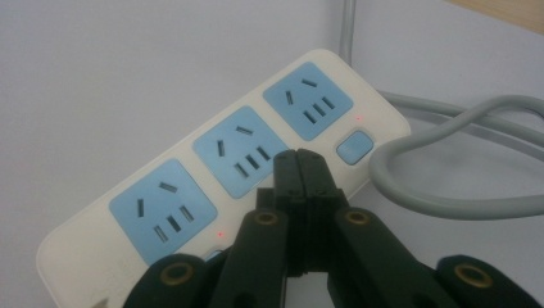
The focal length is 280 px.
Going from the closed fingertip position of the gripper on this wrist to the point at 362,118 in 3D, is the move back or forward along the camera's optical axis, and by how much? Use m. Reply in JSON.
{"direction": "forward", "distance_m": 0.023}

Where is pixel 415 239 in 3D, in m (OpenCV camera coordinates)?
(0.076, 0.045, 0.146)

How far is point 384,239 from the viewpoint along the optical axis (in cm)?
6.3

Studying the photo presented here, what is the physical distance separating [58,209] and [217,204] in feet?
0.295

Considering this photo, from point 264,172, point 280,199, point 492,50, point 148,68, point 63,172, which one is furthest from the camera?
point 492,50

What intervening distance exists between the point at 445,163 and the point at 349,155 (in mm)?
74

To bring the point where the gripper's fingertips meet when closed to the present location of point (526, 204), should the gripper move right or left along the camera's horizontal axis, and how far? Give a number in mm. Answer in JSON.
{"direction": "right", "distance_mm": 76}

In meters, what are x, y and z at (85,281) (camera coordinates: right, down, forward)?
(-0.070, 0.048, 0.104)

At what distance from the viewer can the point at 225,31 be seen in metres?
0.186

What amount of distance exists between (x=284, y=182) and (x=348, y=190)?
0.050 meters

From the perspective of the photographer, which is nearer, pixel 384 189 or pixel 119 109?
pixel 384 189

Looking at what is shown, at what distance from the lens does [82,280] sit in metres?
0.105

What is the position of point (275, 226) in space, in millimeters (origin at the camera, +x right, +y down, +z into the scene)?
(1, 18, 69)

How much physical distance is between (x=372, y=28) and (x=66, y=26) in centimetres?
20.4

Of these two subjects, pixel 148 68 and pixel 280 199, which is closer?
pixel 280 199

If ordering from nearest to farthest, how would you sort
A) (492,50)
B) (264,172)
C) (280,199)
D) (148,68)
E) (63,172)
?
1. (280,199)
2. (264,172)
3. (63,172)
4. (148,68)
5. (492,50)

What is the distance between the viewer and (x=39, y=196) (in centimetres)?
14.3

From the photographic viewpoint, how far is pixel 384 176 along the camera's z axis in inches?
3.84

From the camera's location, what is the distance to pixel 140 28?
0.182 metres

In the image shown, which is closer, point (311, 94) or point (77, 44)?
point (311, 94)

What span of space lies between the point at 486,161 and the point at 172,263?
18.3 centimetres

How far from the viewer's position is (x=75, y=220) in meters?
0.112

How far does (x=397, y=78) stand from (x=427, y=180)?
69 mm

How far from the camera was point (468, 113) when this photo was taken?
14.7 centimetres

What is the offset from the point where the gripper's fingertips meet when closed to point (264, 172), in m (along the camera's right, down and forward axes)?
(-0.012, 0.002, 0.011)

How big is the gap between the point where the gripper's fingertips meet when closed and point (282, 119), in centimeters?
3.0

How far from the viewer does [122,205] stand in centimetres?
11.5
